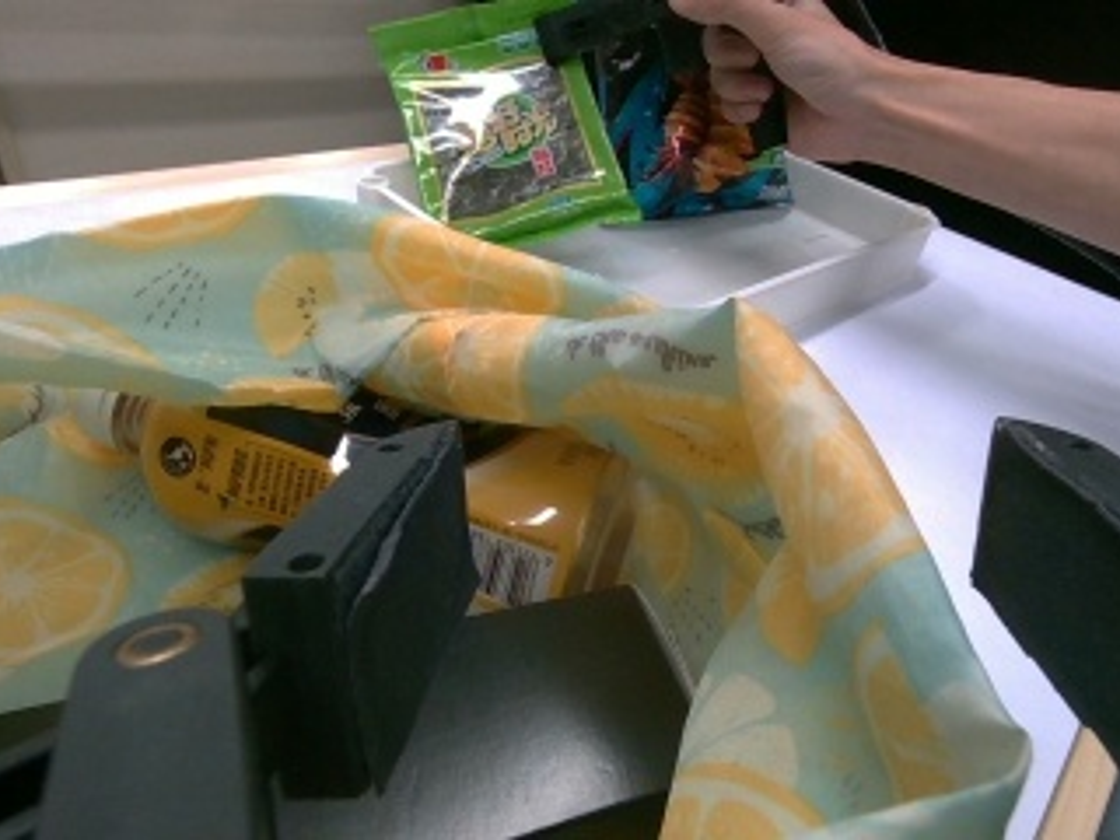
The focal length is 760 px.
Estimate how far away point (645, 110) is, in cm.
48.1
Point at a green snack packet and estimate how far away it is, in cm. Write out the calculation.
Position in the image: (505, 127)
Edge pixels: (413, 151), (591, 97)
Apparent size = √((591 - 413)² + (151 - 97)²) = 186 px
True size ≈ 10.0 cm
Distance = focal length · true size / apparent size = 760 · 10.0 / 186 = 40.9 cm
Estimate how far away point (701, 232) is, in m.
0.51
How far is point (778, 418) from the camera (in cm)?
11.6
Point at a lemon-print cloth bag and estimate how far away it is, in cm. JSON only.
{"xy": [281, 299], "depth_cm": 19.1}
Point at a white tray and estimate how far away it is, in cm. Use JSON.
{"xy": [670, 253], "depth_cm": 46.9}
